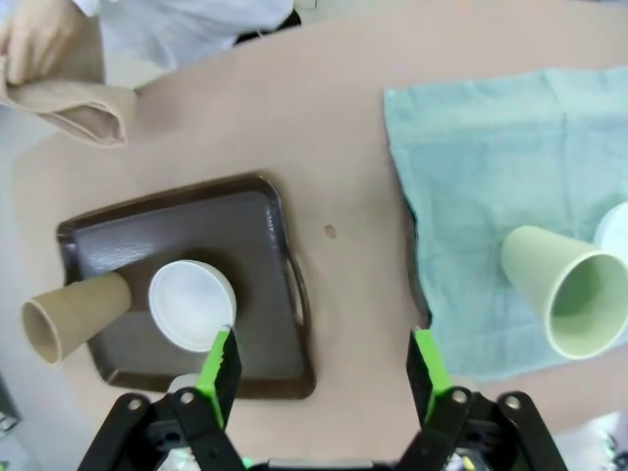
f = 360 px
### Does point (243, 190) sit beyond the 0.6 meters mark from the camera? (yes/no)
no

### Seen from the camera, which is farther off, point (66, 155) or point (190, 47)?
point (190, 47)

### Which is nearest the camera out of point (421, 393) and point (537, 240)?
point (421, 393)

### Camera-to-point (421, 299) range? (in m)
0.399 meters

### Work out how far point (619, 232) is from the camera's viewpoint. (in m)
0.285 meters

